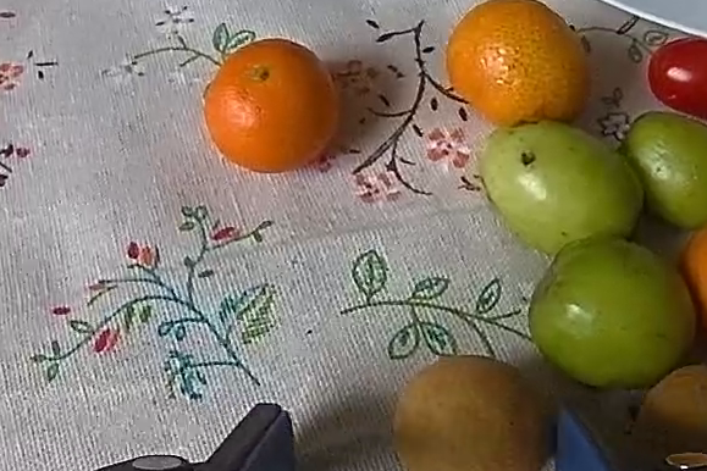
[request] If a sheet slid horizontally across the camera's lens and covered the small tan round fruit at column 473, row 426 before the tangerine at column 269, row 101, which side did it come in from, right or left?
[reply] Right.
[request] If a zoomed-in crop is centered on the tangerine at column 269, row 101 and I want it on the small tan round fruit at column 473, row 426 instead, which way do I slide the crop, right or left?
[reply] Right.
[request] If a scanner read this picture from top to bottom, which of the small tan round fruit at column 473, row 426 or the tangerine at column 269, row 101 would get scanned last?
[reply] The small tan round fruit.
